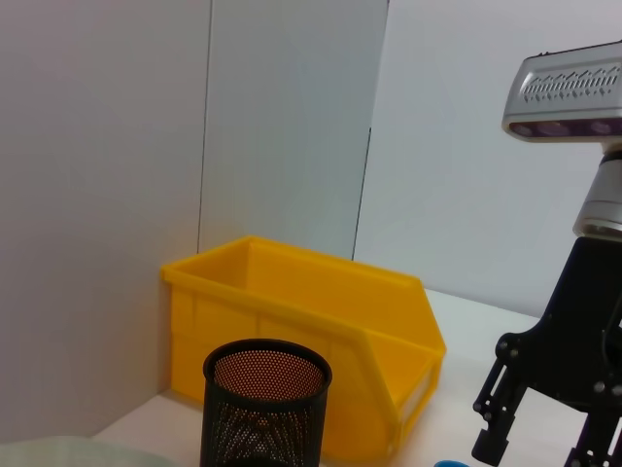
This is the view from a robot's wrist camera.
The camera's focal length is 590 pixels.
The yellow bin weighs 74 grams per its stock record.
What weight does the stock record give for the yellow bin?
74 grams
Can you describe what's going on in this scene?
A yellow plastic bin and a black mesh cup stand on a white surface, with pale grey and white panels behind them. On the right, a robot arm with a black gripper and a silver camera-like device reaches into view. Part of a small blue item and a pale object show at the bottom edge.
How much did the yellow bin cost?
I can't tell the price of the yellow bin from a photo.
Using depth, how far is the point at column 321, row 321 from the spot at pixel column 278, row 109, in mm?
261 millimetres.
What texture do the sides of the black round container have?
A fine mesh with small holes
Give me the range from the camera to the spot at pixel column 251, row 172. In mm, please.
580 millimetres.
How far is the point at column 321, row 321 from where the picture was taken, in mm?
428 millimetres.
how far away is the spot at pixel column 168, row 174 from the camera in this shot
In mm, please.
467 millimetres.
